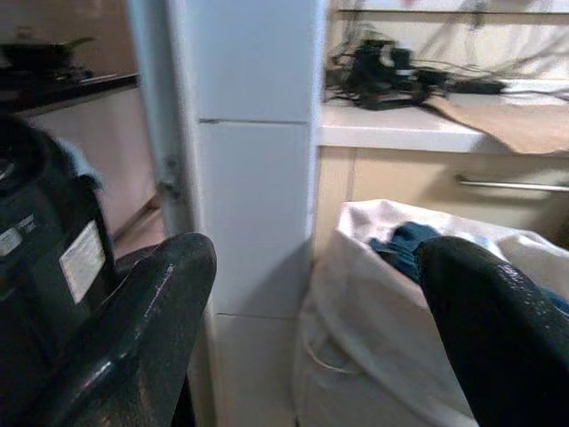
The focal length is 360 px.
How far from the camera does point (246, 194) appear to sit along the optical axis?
0.435m

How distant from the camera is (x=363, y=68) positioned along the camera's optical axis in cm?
82.4

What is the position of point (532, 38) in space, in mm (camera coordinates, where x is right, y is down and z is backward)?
(640, -462, -929)

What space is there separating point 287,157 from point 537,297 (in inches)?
14.00

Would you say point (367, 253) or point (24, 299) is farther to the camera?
point (367, 253)

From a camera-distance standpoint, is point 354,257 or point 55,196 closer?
point 55,196

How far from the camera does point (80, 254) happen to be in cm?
31.6

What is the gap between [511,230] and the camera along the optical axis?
56.3cm

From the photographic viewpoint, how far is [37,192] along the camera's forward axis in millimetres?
273

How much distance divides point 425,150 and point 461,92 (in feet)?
1.290

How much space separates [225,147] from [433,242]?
341 millimetres

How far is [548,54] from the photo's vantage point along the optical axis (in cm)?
94.1

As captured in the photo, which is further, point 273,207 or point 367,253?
point 273,207

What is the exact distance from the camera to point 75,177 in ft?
1.052

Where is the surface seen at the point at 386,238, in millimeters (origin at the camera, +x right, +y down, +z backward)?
(131, 31, -475)

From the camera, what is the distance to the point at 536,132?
58.1 centimetres

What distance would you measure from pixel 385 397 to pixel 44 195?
1.188ft
